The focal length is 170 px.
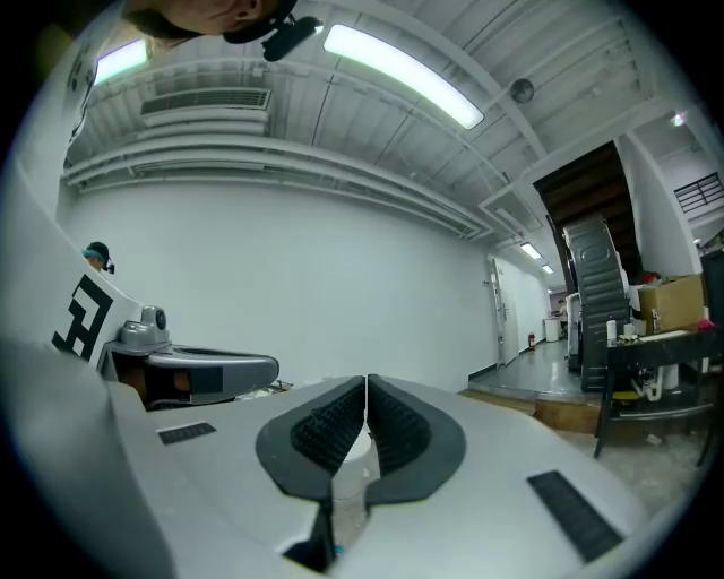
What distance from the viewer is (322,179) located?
1.644 metres

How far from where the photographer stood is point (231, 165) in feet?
4.044

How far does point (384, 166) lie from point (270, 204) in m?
1.325

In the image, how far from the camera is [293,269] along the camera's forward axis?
4.716 ft

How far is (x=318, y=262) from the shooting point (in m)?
1.540

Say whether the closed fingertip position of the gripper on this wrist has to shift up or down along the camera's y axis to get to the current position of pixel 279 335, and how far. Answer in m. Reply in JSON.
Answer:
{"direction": "down", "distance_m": 0.308}

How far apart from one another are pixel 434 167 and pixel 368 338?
208.9cm

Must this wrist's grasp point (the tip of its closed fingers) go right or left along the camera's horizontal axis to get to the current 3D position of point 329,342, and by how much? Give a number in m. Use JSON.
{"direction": "left", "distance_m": 0.312}

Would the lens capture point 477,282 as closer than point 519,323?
Yes

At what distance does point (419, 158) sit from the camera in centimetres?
160.4

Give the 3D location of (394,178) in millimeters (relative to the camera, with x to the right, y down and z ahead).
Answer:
(277, -1120, 1504)

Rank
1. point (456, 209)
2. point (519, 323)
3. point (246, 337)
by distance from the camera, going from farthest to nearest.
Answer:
point (519, 323) → point (456, 209) → point (246, 337)

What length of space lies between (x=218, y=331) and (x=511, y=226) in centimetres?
409.8

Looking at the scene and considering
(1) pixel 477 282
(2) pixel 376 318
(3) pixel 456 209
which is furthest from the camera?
(1) pixel 477 282

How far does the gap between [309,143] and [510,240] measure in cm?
371.3

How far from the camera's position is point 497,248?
2.997 metres

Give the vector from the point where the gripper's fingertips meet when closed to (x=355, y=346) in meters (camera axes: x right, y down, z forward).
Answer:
(-0.089, 0.458, 1.427)

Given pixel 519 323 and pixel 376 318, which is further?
pixel 519 323

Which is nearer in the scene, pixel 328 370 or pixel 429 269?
pixel 328 370

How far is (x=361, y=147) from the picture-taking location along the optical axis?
1.494 metres

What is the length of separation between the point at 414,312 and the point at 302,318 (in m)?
1.187

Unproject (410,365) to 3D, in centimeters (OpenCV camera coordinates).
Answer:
(47.1, 80.2, 172.6)

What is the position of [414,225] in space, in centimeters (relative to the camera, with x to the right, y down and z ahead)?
(64.8, -88.0, 216.7)

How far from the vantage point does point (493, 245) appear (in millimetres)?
2983

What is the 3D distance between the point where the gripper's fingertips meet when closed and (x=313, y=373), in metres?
1.462

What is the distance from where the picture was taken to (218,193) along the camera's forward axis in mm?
1233

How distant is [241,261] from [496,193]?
2.850 m
